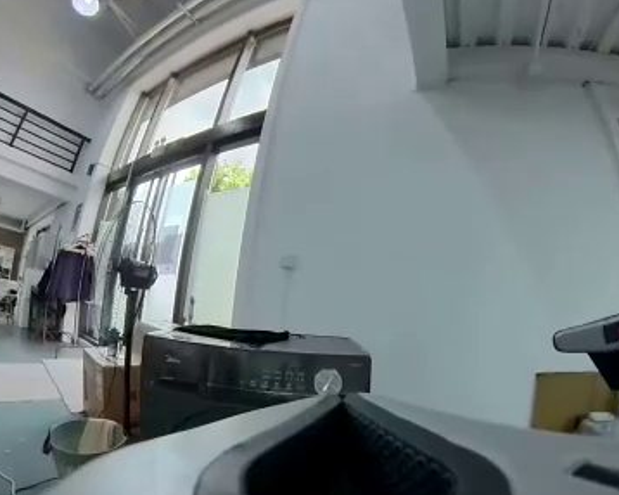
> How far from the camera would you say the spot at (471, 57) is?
1.30 metres
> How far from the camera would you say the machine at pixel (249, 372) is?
0.57 metres
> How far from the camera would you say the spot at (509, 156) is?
1.17 metres
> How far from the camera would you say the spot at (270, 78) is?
2.75 metres
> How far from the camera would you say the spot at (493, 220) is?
1.14 metres
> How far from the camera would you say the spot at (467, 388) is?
1.00 metres
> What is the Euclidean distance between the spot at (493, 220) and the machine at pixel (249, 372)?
1.29 metres
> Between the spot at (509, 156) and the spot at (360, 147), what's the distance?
0.88 metres
